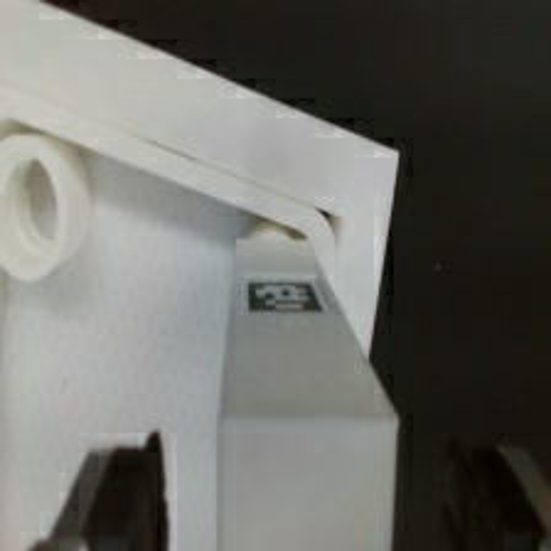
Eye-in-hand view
Query: How far into the scene is pixel x=156, y=323, counting from the camera, in mm? Return JSON.
Result: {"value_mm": 193}
Query: Checking: how far is pixel x=188, y=453 from my camera right now, in mm? Return JSON.
Result: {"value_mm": 202}
Query: How far away from the viewer does pixel x=119, y=222 sit, in mm? Return JSON.
Result: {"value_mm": 185}
Query: Tell me the distance between the camera and pixel x=505, y=286. I need it in mm. Return JSON.
Result: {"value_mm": 209}
Query: How far back from the lens is pixel x=30, y=348, in mm? Return JSON.
Result: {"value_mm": 188}
